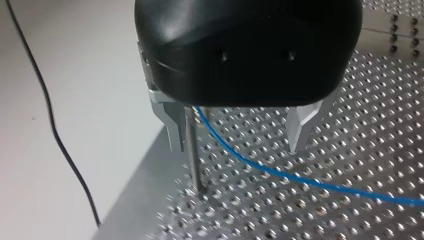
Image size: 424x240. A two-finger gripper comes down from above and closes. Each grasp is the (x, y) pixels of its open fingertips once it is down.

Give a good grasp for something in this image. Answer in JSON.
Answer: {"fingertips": [[198, 151], [222, 117]]}

